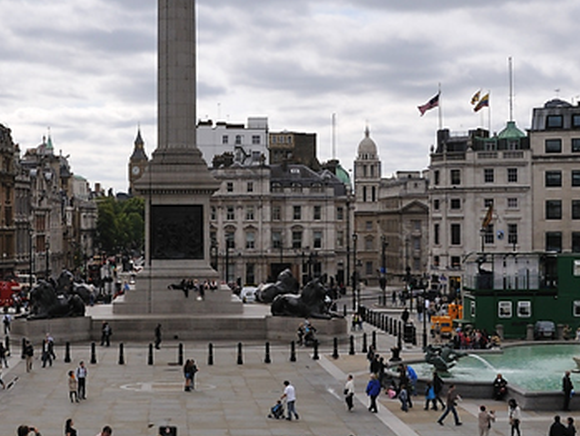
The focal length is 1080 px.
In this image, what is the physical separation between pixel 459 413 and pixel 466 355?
1285cm

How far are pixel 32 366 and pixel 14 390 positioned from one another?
6880mm

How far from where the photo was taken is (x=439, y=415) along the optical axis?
106 ft

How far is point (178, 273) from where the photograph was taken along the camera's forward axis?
2364 inches

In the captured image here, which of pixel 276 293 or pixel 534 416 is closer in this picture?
pixel 534 416

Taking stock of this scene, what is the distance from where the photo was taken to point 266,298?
63.0 m

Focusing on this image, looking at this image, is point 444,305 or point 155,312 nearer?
point 155,312

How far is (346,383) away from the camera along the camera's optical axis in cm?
3578

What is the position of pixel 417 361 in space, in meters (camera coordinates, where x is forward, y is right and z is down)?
(40.99, 4.64, 5.26)

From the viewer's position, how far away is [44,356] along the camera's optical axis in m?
44.4

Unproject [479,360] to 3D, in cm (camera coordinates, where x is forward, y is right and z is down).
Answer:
(4413, 739, 556)

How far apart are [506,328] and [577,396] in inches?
858

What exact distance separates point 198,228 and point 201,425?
32.1 meters

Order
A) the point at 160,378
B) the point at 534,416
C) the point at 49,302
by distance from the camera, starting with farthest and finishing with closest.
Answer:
the point at 49,302 > the point at 160,378 > the point at 534,416

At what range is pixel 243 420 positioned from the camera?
3058 cm

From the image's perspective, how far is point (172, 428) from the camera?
74.5 feet

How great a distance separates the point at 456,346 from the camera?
4865 centimetres

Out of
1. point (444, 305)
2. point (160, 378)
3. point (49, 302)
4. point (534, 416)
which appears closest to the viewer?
point (534, 416)

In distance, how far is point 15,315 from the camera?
5965 centimetres

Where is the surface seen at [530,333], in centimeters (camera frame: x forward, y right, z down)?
(5407, 1150, 550)

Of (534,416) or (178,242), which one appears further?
(178,242)

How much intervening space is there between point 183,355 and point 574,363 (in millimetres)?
16392

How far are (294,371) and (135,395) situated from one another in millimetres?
8727
